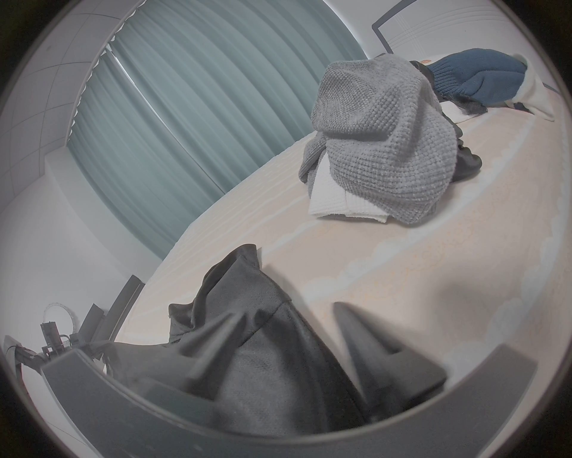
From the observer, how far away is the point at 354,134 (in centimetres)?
9.9

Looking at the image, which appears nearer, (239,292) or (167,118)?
(239,292)

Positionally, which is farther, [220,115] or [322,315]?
[220,115]

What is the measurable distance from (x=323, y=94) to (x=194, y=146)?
4.642ft

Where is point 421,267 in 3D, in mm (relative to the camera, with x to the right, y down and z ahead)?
(78, 21, 69)

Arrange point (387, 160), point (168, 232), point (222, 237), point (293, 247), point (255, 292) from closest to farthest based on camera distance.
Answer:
point (387, 160) → point (255, 292) → point (293, 247) → point (222, 237) → point (168, 232)

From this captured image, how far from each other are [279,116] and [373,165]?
1.261m

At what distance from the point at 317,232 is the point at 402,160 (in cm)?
9.7

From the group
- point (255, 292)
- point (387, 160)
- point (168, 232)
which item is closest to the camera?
point (387, 160)

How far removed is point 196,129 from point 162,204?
939 mm

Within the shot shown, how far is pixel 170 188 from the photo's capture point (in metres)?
1.328

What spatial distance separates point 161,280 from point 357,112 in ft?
2.205

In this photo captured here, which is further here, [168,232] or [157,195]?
[168,232]

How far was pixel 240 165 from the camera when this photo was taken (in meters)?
1.242

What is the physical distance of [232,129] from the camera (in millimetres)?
1065

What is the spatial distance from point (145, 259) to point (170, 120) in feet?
6.215

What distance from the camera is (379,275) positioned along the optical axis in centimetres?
8.3

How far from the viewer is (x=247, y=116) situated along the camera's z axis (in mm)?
1013

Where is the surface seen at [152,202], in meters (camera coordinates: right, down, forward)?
(-1.525, -0.305, 1.420)

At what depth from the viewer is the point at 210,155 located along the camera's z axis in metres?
1.175

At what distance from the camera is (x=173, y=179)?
4.190 ft

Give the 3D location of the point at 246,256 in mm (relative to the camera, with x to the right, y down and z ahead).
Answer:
(-37, 26, 143)

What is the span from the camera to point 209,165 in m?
1.228
